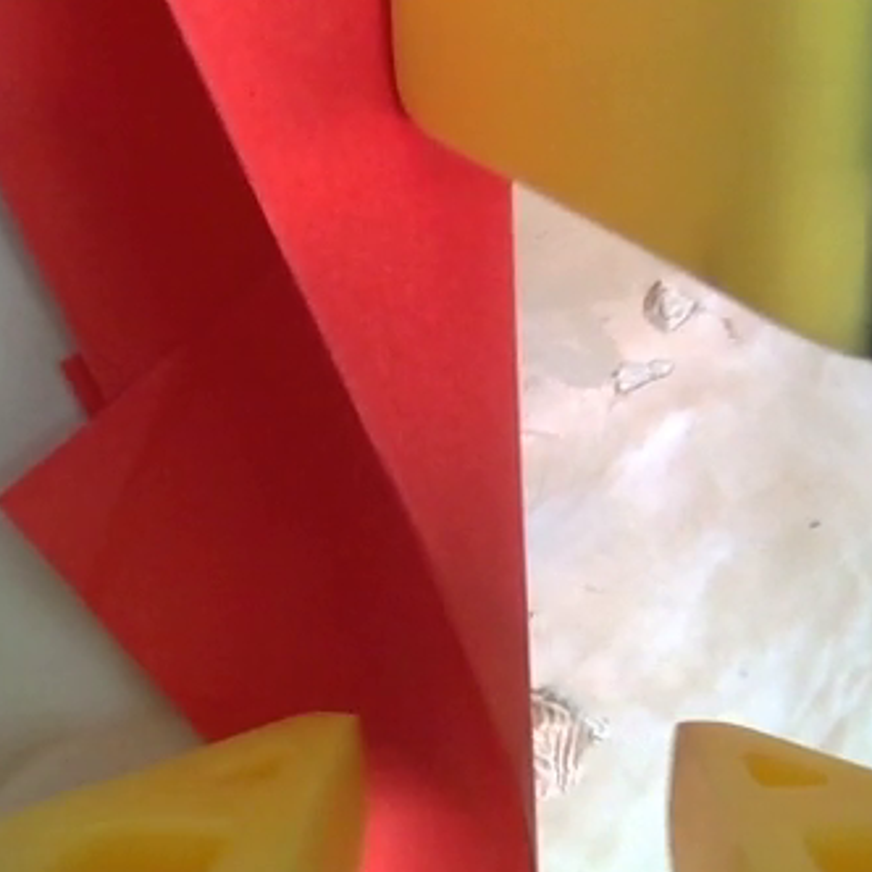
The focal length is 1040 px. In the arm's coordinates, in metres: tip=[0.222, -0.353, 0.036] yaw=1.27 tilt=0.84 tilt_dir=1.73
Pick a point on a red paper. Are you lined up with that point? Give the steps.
Red paper: at (284, 513)
Going straight down, the gripper lands at: (476, 745)
Offset right in the picture: about -0.014 m
Offset up in the picture: about 0.023 m
Picture right, in the arm's axes = (cos(yaw), sin(yaw)) = (cos(1.27), sin(1.27)) = (0.296, 0.955)
Picture up, in the arm's axes = (-sin(yaw), cos(yaw)) = (-0.955, 0.296)
Move = offset right * picture right + offset up * picture up = -0.014 * (0.296, 0.955) + 0.023 * (-0.955, 0.296) = (-0.026, -0.007) m
New position = tip + move = (0.222, -0.353) + (-0.026, -0.007) = (0.196, -0.360) m
Length of the move = sqrt((-0.026)^2 + (-0.007)^2) = 0.027 m
Lined up (within 0.02 m)? 0.027 >= 0.02, so no
